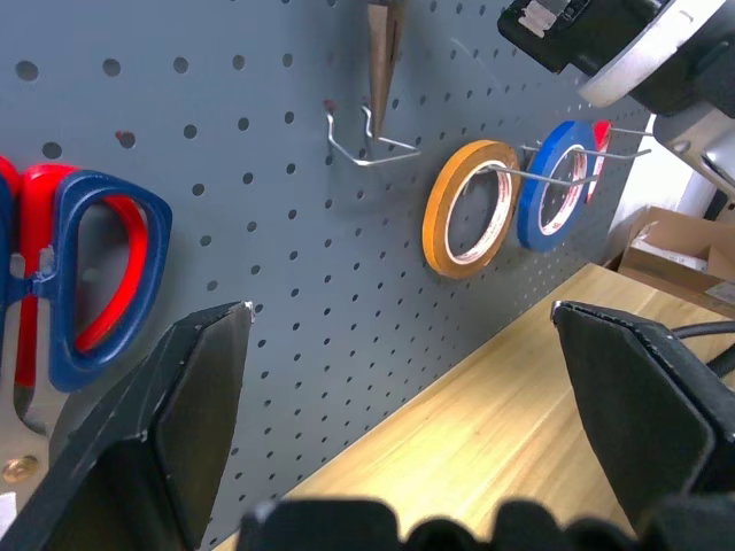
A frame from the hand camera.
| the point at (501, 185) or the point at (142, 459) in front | the point at (142, 459) |
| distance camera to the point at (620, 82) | 14.5 centimetres |
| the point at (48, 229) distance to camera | 14.0 centimetres |
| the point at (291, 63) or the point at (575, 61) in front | the point at (575, 61) |
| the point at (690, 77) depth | 14.1 centimetres |
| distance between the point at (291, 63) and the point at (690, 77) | 15.1 centimetres |
